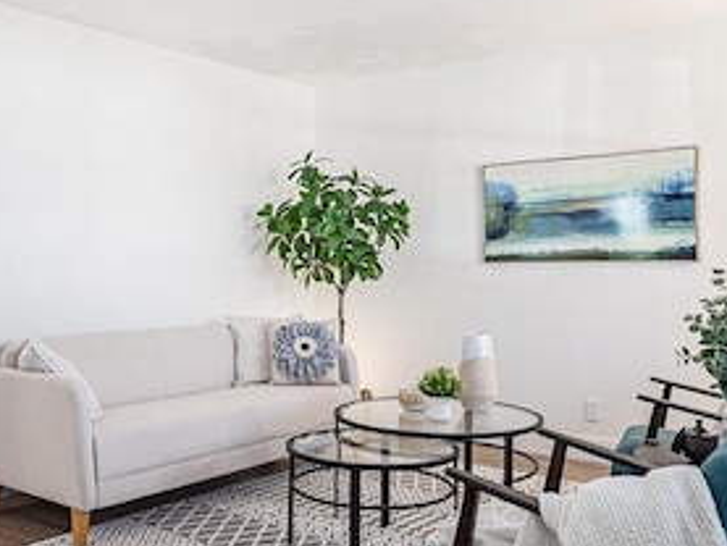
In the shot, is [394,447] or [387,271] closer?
[394,447]

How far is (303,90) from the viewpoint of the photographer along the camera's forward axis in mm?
6218

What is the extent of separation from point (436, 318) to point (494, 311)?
0.44 m

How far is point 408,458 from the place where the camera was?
3.43 metres

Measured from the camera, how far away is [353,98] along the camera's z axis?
6.11 metres

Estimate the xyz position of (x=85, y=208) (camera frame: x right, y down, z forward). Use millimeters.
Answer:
(-1587, -366, 4548)

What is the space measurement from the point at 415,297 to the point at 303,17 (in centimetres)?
218

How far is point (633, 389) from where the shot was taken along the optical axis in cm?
498

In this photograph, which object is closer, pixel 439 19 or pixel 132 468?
pixel 132 468

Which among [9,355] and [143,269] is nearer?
[9,355]

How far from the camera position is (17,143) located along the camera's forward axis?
13.7ft

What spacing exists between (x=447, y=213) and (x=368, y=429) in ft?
8.38

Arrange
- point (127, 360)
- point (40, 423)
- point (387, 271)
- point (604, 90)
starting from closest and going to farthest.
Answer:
1. point (40, 423)
2. point (127, 360)
3. point (604, 90)
4. point (387, 271)

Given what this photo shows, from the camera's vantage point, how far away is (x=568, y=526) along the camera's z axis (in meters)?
1.99

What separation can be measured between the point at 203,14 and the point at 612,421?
10.8ft

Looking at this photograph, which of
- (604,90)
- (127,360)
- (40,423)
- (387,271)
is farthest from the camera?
(387,271)

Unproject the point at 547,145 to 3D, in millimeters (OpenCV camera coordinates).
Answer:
(1115, -796, 5276)

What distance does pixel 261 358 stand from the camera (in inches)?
197

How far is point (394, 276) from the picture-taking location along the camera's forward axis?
594 cm

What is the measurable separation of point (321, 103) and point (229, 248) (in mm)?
1449

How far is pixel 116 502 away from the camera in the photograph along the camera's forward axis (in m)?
3.52

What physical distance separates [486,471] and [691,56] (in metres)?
2.57

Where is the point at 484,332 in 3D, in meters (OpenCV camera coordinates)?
(0.76, 0.38, 5.50)
